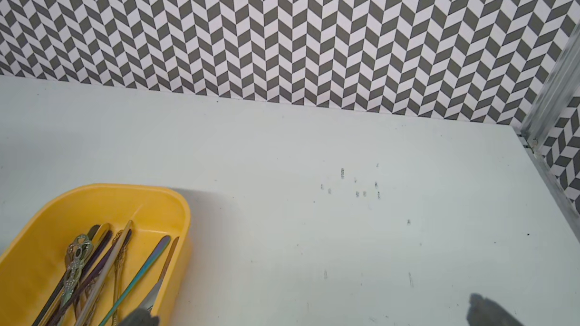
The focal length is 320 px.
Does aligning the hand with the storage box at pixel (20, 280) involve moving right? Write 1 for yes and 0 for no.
0
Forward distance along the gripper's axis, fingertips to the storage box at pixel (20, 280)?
6.3 inches
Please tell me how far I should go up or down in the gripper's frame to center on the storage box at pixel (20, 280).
down by 7.0 inches
